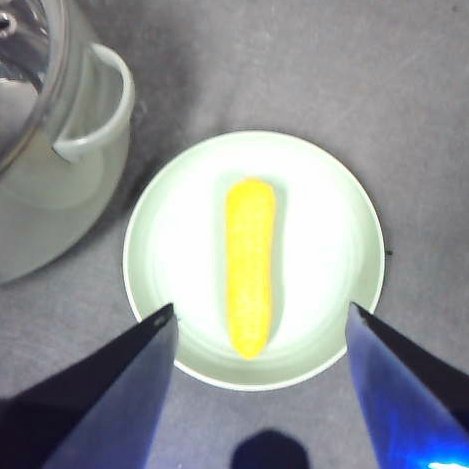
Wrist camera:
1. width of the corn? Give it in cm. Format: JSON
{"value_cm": 3.3}
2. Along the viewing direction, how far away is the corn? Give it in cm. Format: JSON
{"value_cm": 33.0}
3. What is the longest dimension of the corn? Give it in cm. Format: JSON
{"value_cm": 13.5}
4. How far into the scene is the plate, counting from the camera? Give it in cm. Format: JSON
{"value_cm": 37.1}
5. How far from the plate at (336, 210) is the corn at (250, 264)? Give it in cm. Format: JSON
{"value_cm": 9.1}
